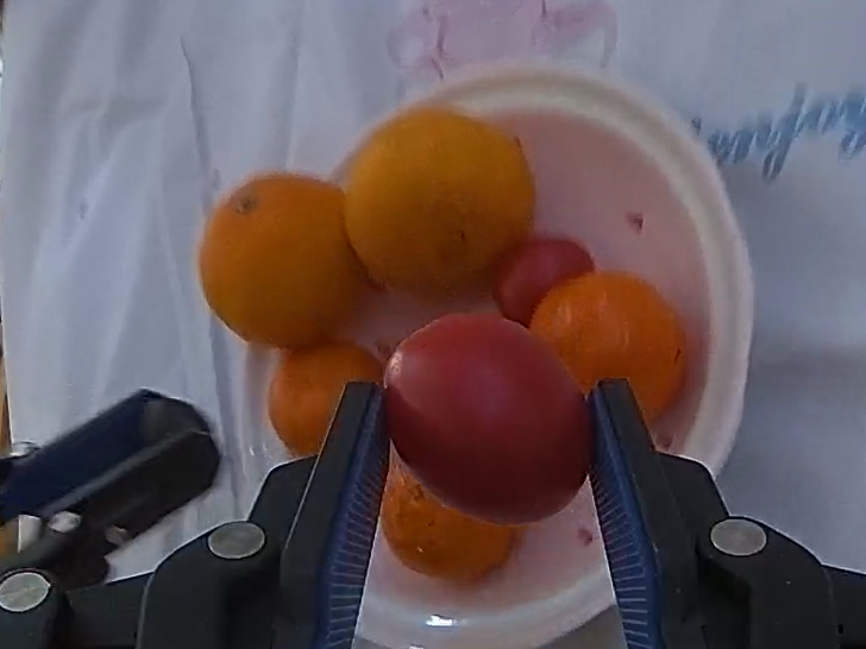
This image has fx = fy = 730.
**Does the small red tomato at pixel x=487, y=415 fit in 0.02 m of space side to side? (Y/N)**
N

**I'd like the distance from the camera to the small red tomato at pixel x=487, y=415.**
Estimated at 0.107 m.

